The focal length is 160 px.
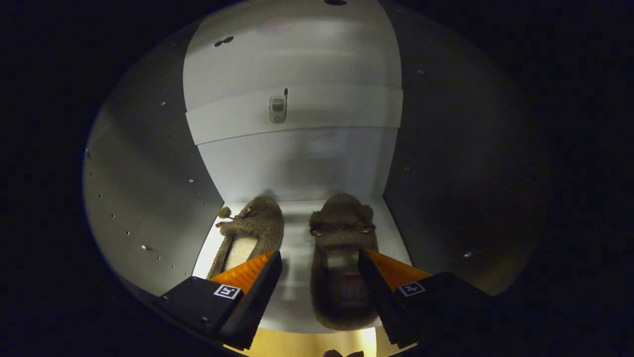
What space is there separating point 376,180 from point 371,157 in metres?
0.058

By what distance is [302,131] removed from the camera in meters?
0.230

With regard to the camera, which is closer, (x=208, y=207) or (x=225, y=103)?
(x=225, y=103)

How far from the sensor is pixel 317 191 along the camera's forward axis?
0.310 meters

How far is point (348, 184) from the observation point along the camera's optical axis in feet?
0.985

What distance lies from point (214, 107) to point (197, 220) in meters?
0.227

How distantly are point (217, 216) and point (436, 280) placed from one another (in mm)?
375

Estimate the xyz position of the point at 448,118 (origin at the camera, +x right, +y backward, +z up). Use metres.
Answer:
(0.130, -0.112, 0.077)

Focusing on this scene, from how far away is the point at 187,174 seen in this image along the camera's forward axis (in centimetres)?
21.4

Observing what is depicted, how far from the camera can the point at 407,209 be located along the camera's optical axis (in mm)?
221

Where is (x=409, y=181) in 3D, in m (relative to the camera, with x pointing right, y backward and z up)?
(0.131, -0.215, 0.005)

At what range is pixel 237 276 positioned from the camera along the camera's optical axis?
8.8cm

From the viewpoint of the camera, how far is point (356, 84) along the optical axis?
17.9cm

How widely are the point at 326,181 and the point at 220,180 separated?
8.43 inches

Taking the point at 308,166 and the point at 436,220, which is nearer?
the point at 436,220

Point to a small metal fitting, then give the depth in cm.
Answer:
[278, 108], 20.4 cm

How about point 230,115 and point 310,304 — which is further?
point 230,115

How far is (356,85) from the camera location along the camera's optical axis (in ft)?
0.591
